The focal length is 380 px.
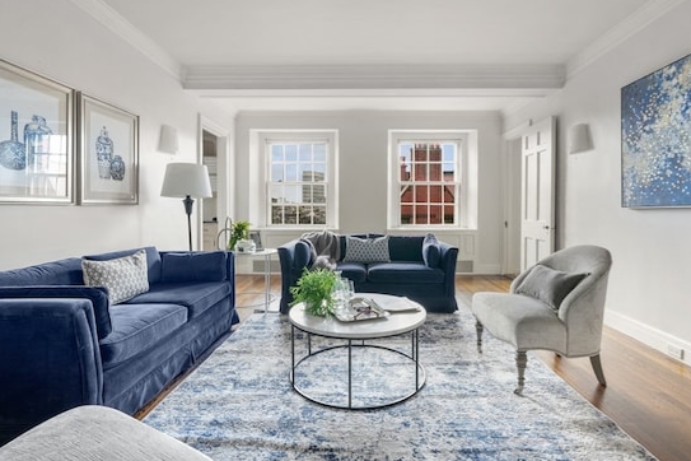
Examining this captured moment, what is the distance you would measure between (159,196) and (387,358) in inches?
111

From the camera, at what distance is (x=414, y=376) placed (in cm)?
242

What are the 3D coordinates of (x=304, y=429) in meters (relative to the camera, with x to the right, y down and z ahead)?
(-0.19, 0.95, 1.88)

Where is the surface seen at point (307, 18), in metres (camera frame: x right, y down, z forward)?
(-0.31, -1.75, 3.09)

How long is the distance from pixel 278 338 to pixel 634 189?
3130 millimetres

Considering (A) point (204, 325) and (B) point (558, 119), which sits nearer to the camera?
(A) point (204, 325)

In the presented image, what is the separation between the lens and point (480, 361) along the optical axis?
265cm

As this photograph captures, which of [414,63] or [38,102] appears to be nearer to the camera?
[38,102]

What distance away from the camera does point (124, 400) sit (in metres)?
2.02

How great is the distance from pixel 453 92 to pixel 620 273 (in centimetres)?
249

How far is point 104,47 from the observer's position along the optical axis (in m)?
3.06

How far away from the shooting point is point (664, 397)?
2139 mm

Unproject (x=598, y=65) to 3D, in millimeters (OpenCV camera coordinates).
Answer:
(2400, -1561, 3421)

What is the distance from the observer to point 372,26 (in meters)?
3.18

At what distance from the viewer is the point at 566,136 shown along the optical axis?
393 cm

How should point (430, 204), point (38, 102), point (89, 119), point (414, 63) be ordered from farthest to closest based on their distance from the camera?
point (430, 204)
point (414, 63)
point (89, 119)
point (38, 102)

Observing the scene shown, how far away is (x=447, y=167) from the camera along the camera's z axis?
608 cm

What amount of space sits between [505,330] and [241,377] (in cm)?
166

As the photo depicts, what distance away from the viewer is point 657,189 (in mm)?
2717

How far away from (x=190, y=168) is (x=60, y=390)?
2.34 metres

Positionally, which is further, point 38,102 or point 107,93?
point 107,93

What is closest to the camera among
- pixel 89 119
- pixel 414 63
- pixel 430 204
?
pixel 89 119

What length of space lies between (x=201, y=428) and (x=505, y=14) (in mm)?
3504
